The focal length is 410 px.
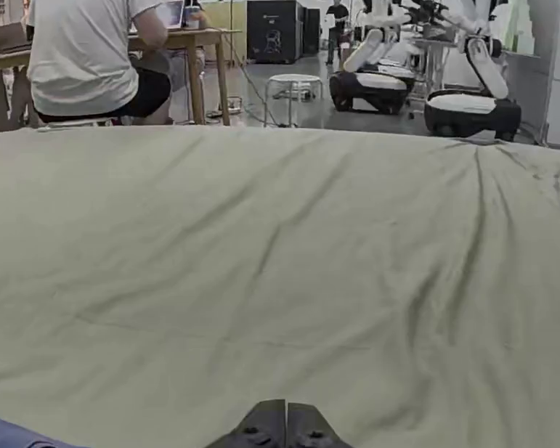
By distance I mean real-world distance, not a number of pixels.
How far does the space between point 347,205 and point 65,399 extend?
0.471 m

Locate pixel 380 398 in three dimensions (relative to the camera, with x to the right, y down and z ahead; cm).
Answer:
(7.8, 13.6, 29.8)

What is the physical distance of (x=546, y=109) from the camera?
2.624 metres

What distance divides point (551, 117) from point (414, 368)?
3106 millimetres

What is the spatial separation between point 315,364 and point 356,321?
0.072m

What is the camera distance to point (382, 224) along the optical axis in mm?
568

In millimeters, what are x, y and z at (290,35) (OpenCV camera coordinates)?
(171, -3480, 7153)

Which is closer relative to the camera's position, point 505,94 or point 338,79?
point 505,94

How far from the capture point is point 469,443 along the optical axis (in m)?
0.252

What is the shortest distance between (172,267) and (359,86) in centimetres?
340.1

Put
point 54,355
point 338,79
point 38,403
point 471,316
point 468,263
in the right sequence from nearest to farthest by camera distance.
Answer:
1. point 38,403
2. point 54,355
3. point 471,316
4. point 468,263
5. point 338,79

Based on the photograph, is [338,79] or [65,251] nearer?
[65,251]

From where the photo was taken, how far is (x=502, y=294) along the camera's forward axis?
41.2 cm

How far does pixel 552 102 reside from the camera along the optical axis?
2544 millimetres

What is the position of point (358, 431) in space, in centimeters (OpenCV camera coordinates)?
(5.6, 15.0, 27.1)

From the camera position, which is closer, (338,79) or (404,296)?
(404,296)

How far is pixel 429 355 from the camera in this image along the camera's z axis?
0.337 metres

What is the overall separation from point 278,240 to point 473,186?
0.413 metres

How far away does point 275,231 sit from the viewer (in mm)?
549

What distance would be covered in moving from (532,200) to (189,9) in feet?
6.950

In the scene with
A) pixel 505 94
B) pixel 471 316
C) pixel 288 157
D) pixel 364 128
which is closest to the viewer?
pixel 471 316

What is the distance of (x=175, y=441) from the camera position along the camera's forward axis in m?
0.262

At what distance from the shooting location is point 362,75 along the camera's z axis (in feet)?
11.632
